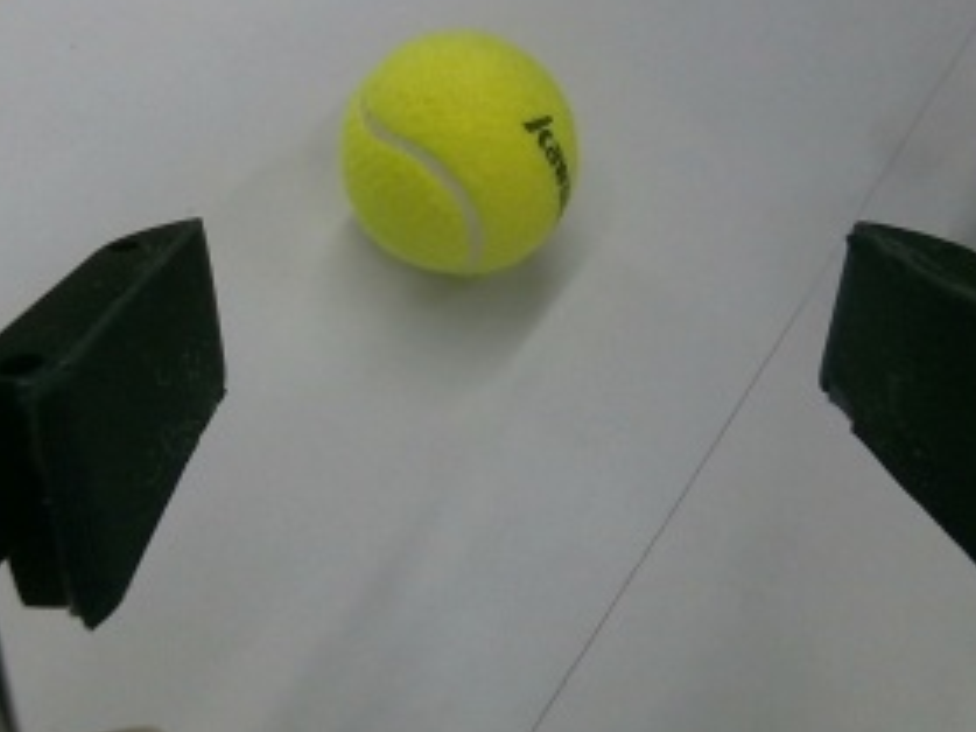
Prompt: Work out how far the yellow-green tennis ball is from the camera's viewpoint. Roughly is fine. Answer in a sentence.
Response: Seen from the camera, the yellow-green tennis ball lies at a depth of 18 cm.

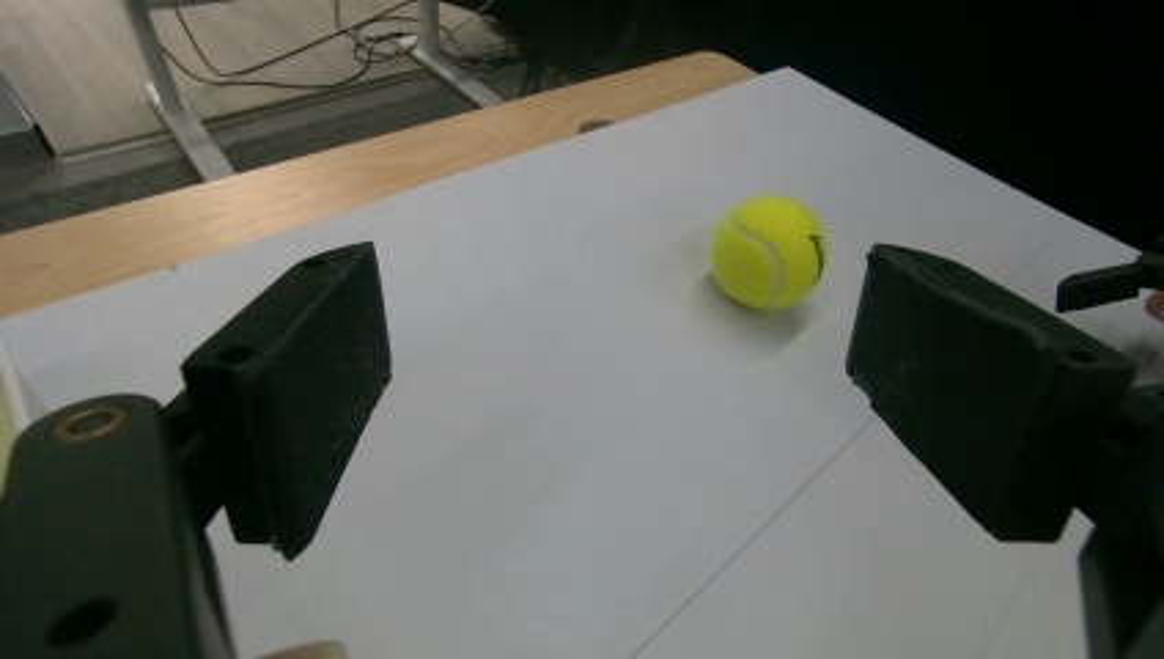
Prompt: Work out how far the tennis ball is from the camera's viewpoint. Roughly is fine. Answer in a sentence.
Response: Seen from the camera, the tennis ball lies at a depth of 33 cm.

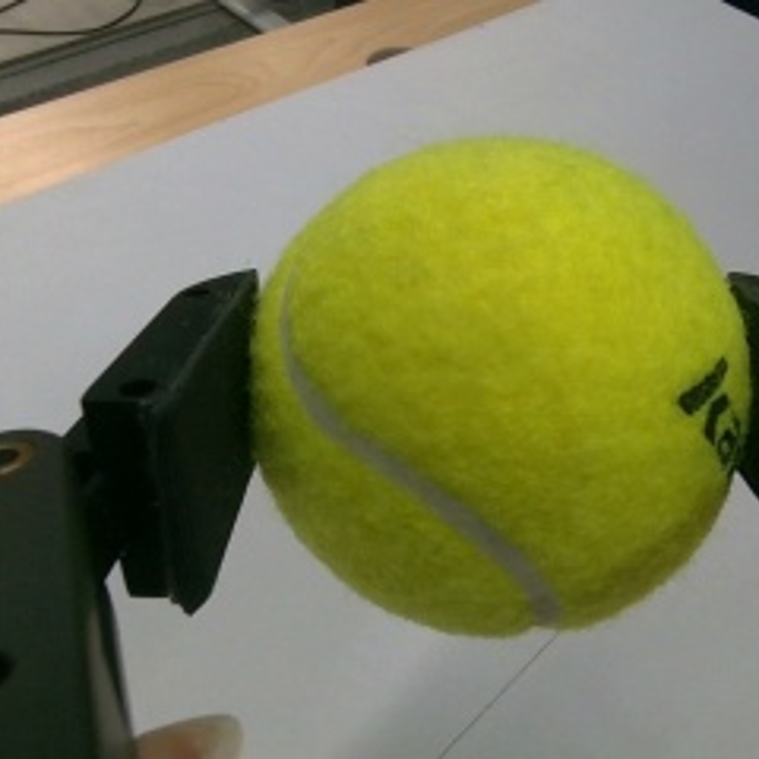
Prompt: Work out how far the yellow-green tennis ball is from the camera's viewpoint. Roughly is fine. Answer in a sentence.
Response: Seen from the camera, the yellow-green tennis ball lies at a depth of 6 cm.

